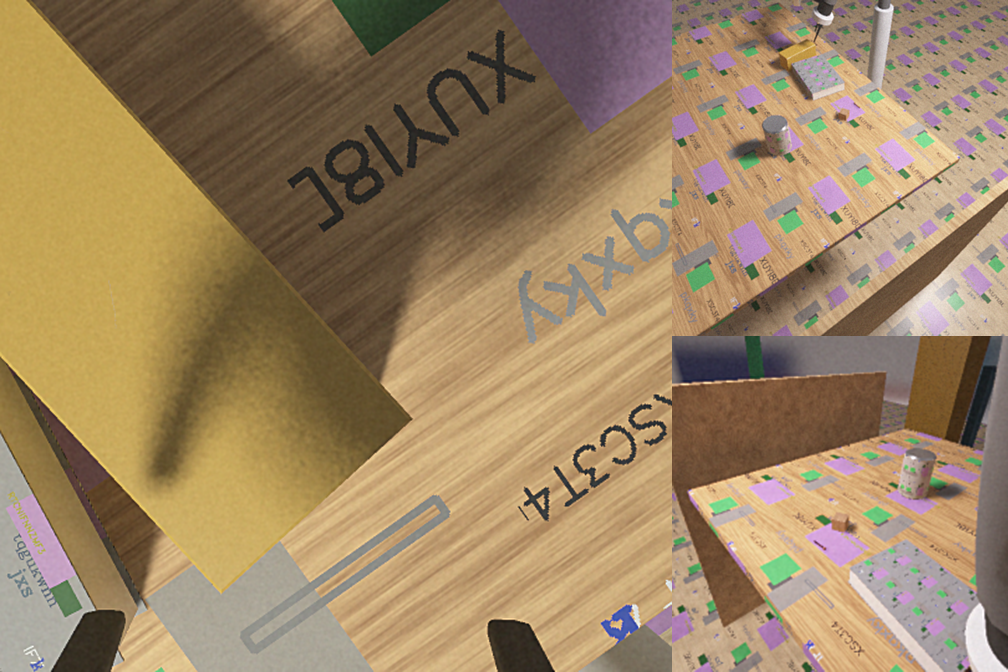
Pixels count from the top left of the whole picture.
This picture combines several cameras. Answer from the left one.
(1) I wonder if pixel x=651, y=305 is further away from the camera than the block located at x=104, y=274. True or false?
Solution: True
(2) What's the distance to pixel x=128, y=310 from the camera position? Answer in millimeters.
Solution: Approximately 150 mm
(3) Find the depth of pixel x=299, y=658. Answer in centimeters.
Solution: Approximately 21.3 cm
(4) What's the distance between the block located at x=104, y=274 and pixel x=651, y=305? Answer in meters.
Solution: Approximately 0.150 m
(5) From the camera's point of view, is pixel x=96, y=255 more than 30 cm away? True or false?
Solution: False
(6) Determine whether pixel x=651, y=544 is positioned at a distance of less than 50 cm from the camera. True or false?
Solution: True
